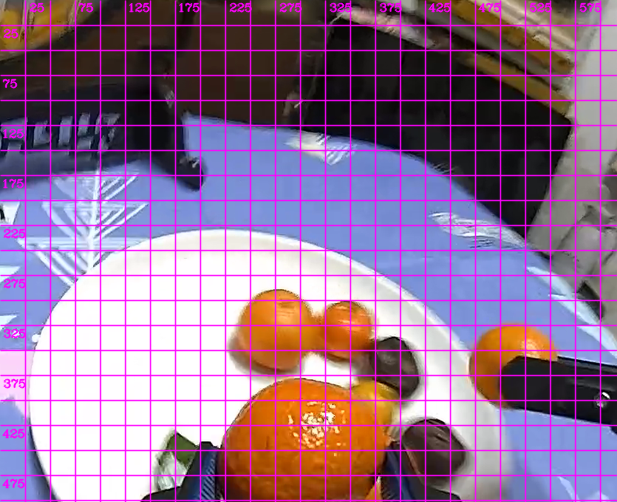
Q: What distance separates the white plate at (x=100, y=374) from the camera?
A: 20.8 cm
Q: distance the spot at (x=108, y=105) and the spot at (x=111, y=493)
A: 36.1 cm
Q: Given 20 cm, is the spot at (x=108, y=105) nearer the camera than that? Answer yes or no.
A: no
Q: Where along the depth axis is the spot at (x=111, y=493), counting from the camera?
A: 15.5 cm
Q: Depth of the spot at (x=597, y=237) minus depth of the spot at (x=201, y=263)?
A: 97.9 cm
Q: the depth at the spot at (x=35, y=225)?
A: 32.1 cm
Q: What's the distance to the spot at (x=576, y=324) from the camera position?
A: 44.4 cm
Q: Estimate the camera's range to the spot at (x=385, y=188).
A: 58.2 cm
